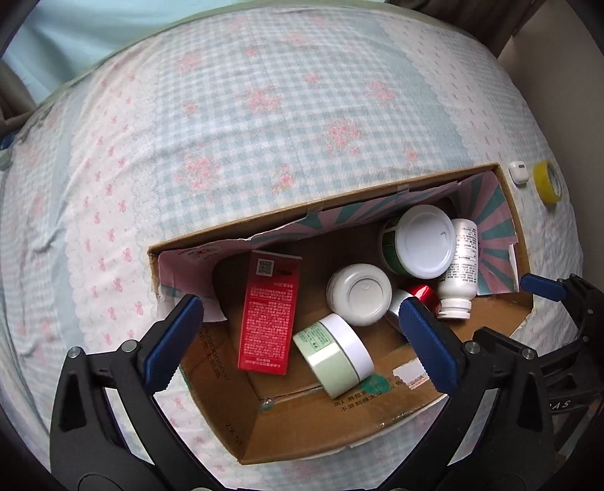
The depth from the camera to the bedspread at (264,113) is 25 cm.
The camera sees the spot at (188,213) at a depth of 22 cm.
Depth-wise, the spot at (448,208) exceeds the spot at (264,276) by 7 cm.
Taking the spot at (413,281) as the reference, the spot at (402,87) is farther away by 7 cm.
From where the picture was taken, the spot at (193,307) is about 10 cm away.
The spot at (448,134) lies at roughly 27 cm from the camera.
